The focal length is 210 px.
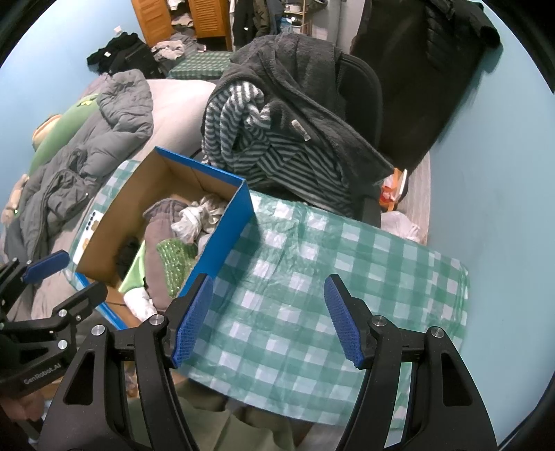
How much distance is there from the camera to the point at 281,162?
0.581 metres

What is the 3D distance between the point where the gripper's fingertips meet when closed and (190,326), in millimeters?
59

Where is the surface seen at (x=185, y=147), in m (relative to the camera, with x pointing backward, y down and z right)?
(-0.980, -0.391, -0.423)

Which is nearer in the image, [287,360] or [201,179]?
[287,360]

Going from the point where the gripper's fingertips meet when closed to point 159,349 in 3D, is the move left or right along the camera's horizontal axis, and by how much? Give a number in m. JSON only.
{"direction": "left", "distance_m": 0.042}

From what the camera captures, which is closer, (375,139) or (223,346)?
(223,346)

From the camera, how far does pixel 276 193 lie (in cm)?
67.5

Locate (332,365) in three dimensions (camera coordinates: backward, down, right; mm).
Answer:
(-299, 244, 109)

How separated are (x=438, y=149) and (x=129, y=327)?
1215 millimetres

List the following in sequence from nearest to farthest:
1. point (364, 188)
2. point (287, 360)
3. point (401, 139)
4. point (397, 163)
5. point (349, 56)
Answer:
1. point (287, 360)
2. point (349, 56)
3. point (364, 188)
4. point (401, 139)
5. point (397, 163)

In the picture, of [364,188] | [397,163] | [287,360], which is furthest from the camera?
[397,163]

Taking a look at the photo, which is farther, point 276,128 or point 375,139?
point 276,128

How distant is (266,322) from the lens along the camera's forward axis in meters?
0.339

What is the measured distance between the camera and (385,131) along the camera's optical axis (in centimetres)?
85.8

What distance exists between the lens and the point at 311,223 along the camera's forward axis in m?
0.405

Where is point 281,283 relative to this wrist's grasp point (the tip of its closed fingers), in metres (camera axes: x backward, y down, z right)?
(-0.234, 0.067, 0.021)

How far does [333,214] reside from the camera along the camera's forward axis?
1.360ft

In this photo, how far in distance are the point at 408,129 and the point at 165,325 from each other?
3.651 feet

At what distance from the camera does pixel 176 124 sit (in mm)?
922

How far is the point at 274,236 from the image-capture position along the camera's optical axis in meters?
0.399

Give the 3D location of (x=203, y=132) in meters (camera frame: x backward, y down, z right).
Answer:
(-0.550, -0.262, -0.185)

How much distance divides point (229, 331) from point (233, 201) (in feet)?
0.730

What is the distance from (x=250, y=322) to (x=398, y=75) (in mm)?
980

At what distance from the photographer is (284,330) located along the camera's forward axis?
0.331 meters

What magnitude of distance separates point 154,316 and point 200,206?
0.321 m

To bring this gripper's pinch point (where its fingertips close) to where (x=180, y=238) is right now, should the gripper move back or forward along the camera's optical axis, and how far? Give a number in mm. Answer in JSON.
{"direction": "forward", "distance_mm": 192}

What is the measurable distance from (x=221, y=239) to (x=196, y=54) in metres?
2.147
